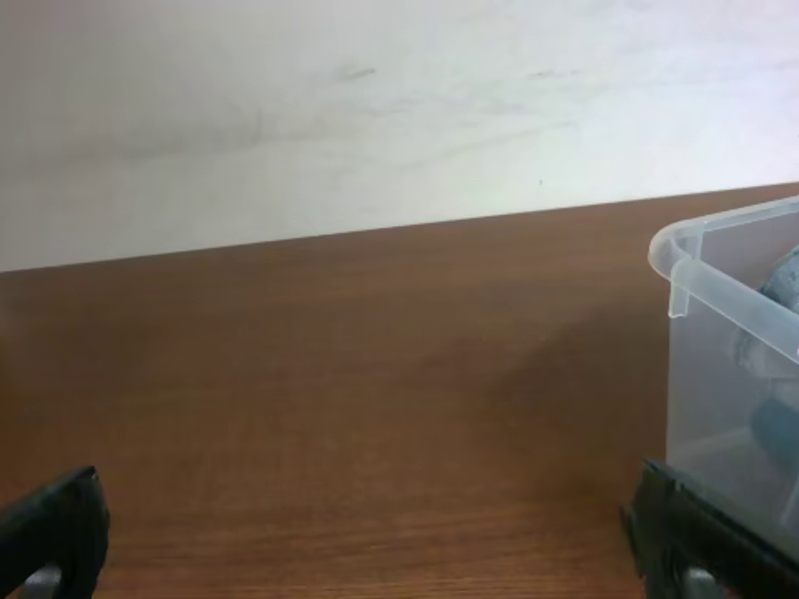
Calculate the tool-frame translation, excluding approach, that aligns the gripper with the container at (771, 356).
13.9 centimeters right and 2.7 centimeters down
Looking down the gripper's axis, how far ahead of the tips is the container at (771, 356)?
8.8 centimeters
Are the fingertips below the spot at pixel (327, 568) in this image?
no
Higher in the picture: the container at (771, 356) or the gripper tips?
the container at (771, 356)
